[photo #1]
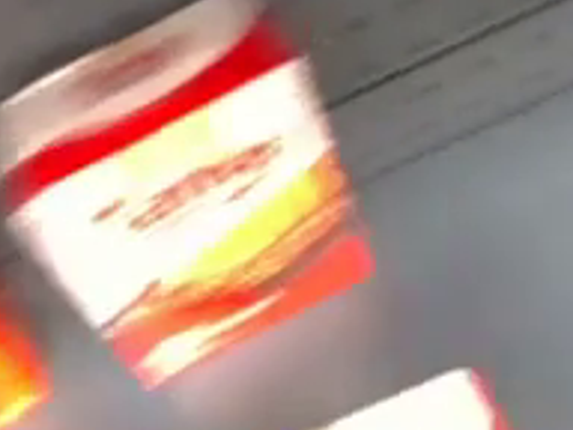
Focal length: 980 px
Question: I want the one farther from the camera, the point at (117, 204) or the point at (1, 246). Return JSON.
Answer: {"value": "point at (1, 246)"}

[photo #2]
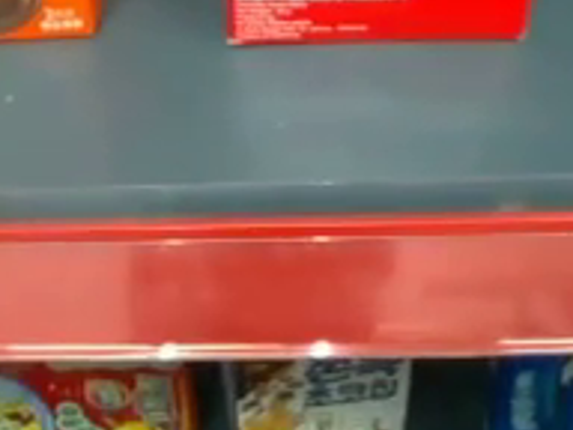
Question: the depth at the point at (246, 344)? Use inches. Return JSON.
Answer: {"value_in": 11.3}

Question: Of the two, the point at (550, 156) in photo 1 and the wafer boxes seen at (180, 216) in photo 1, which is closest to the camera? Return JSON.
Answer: {"value": "wafer boxes seen at (180, 216) in photo 1"}

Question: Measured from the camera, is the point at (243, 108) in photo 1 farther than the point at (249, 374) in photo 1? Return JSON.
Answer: {"value": false}

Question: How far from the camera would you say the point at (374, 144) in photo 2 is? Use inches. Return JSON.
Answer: {"value_in": 11.1}

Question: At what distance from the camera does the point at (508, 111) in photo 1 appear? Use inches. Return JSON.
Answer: {"value_in": 18.1}

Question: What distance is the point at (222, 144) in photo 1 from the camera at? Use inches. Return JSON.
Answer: {"value_in": 13.4}

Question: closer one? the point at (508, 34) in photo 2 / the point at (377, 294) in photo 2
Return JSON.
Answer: {"value": "point at (377, 294) in photo 2"}

